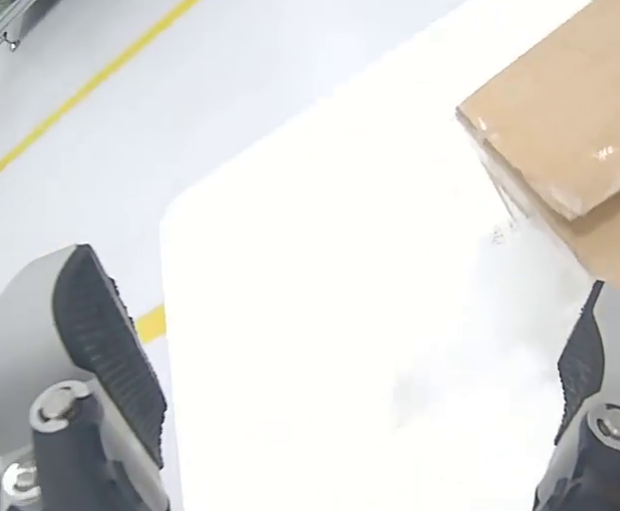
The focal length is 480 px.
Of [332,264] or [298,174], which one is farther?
[298,174]

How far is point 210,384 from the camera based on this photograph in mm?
541

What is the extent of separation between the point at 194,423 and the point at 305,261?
0.711ft

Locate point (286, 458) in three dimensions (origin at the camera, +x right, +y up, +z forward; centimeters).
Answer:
(-2.2, -19.4, 45.7)

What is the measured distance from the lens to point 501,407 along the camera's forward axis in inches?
14.50

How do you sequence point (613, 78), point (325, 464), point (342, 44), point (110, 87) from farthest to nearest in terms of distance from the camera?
point (110, 87)
point (342, 44)
point (325, 464)
point (613, 78)

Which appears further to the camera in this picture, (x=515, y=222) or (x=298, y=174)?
(x=298, y=174)

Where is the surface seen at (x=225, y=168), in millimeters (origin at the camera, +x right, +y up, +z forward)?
(-113, 117, 659)

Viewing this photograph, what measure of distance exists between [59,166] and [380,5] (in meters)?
1.598

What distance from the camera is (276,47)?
172.4 cm

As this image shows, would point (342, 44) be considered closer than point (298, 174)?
No

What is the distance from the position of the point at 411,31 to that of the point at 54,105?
76.48 inches

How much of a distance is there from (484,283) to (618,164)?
199 millimetres

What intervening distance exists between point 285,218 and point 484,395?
0.298 metres

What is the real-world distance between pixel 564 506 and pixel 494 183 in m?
0.406

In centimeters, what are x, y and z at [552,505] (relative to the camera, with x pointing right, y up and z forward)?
(3.8, -4.0, 7.1)

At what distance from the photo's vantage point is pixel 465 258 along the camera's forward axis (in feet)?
1.404

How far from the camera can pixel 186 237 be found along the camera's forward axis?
25.69 inches

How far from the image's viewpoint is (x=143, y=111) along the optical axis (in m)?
2.036

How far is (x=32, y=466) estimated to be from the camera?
8.1 cm

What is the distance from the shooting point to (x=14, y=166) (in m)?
2.511

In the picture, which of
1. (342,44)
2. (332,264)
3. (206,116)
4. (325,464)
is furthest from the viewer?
(206,116)

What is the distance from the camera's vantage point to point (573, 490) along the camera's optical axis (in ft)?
0.231
